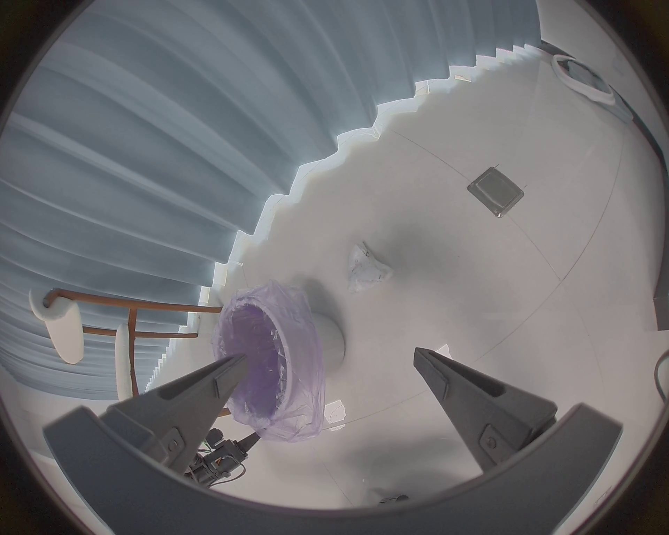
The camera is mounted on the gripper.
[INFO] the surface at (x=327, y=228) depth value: 56.0 cm
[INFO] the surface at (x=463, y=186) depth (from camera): 38.6 cm
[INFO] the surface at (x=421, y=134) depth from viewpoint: 47.3 cm
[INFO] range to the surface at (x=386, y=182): 49.7 cm
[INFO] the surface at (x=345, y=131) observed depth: 56.7 cm
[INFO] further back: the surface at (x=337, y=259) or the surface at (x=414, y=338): The surface at (x=337, y=259)
